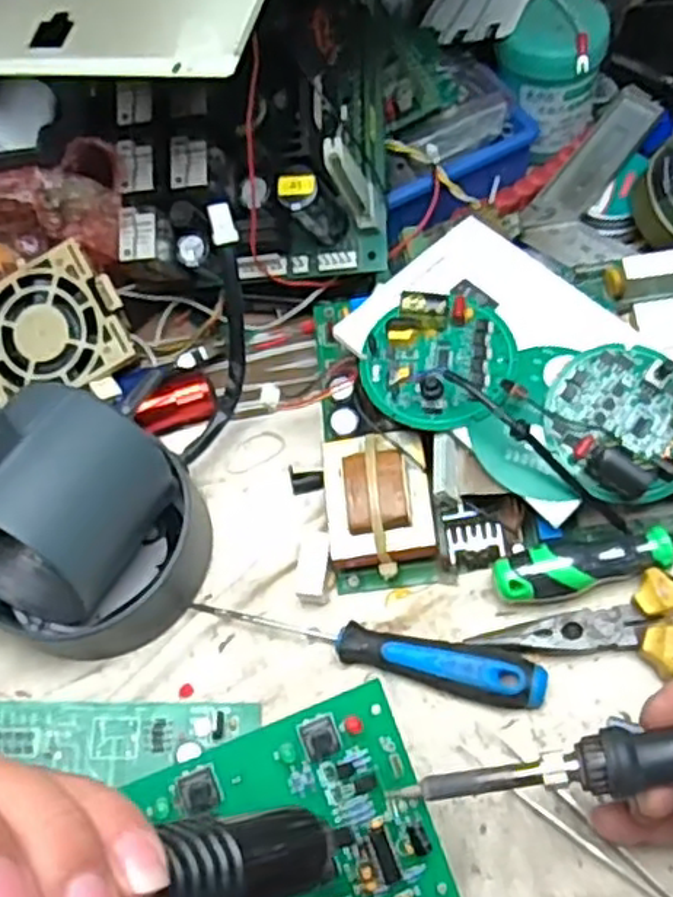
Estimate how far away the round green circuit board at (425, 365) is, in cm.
38.5
